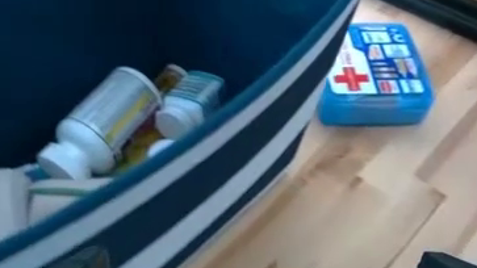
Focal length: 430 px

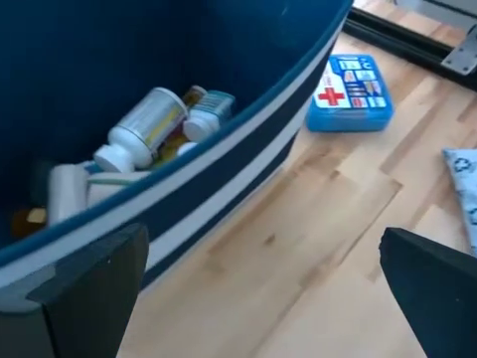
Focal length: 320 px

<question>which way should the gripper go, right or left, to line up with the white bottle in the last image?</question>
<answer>Left.</answer>
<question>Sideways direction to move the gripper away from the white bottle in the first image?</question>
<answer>Right.</answer>
